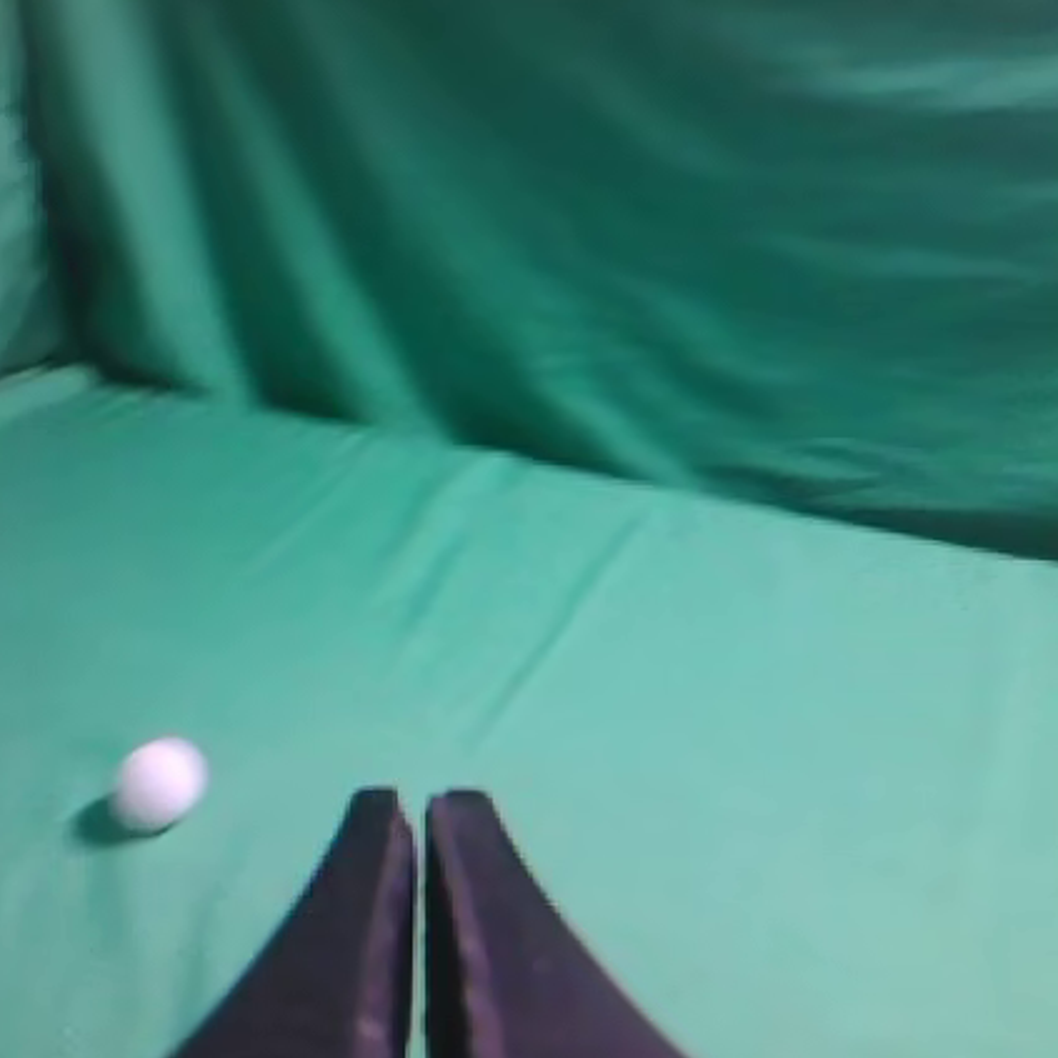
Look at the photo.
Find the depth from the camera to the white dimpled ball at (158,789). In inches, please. The camera is 23.1 inches from the white dimpled ball at (158,789).
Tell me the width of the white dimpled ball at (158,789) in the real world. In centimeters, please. 4.7 centimeters wide.
